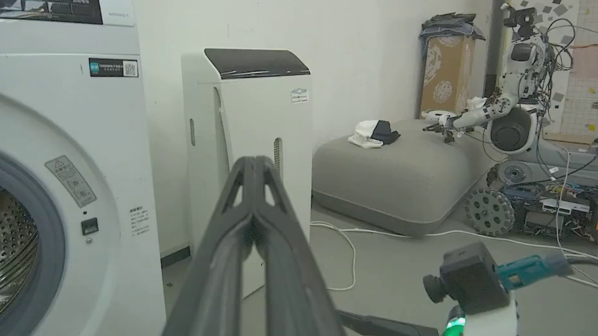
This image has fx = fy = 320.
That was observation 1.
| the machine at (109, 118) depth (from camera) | 40 cm. |
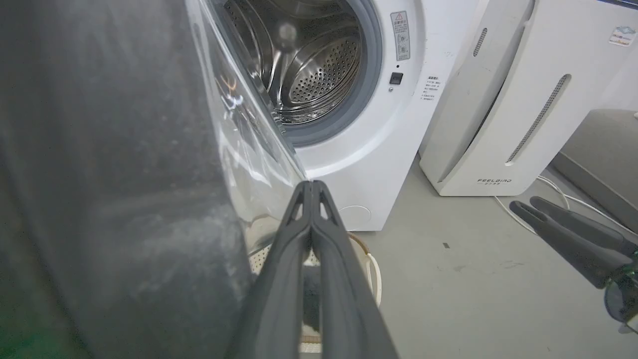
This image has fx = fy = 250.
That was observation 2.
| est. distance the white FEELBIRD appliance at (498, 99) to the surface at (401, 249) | 52 cm. |
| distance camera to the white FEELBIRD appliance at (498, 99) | 68 cm. |
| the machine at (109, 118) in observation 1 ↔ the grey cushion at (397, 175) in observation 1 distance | 112 cm. |
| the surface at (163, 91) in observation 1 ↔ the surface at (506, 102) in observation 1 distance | 131 cm. |
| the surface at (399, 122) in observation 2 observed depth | 50 cm. |
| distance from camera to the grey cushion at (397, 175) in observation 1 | 131 cm. |
